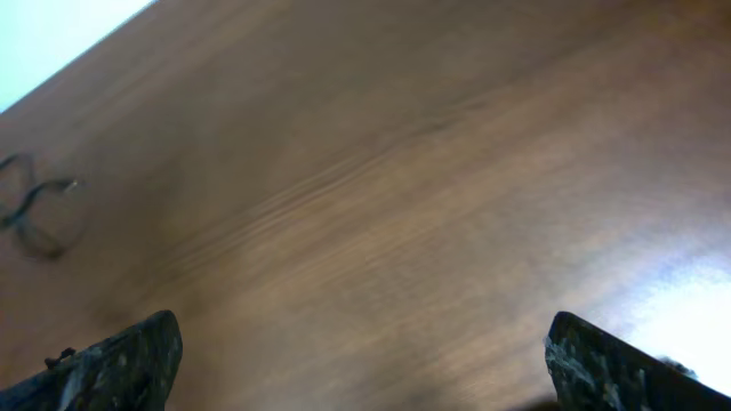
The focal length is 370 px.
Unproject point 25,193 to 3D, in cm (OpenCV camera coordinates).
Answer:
(-54.7, -1.7, 59.6)

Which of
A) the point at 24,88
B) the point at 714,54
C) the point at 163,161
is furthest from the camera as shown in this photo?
the point at 24,88

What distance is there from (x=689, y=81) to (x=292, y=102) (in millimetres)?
441

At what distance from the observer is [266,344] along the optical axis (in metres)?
0.455

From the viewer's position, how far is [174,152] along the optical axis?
53.0 centimetres

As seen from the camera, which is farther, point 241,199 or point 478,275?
point 241,199

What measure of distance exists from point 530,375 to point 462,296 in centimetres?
10.2

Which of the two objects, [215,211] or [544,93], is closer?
[544,93]

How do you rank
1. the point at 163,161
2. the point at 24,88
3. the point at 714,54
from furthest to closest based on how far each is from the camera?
the point at 24,88 → the point at 163,161 → the point at 714,54

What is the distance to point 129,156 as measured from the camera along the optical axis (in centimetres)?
55.0

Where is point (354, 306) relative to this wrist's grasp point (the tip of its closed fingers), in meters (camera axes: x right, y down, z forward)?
(-0.009, 0.085, 0.338)

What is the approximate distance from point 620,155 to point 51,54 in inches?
31.57

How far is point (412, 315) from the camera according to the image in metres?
0.414

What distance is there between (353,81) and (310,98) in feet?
0.201

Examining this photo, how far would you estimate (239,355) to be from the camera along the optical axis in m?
0.462

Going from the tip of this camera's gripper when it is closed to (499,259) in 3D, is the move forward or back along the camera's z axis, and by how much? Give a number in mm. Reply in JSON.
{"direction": "forward", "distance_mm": 304}

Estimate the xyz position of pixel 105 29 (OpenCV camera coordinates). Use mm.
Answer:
(-405, -276, 579)

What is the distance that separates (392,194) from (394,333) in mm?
159

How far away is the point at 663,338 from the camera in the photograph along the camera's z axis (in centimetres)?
35.3

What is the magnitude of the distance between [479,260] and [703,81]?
288mm

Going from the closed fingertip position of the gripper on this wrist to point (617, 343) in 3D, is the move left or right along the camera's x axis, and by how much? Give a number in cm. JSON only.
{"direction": "right", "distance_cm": 5.2}

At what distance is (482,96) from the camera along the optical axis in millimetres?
427

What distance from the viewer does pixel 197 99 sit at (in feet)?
1.746

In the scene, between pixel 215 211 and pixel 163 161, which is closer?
pixel 215 211

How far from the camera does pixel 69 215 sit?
56.6 cm

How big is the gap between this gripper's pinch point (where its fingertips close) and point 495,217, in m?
0.344

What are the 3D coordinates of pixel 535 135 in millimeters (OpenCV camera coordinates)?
(190, -76, 407)
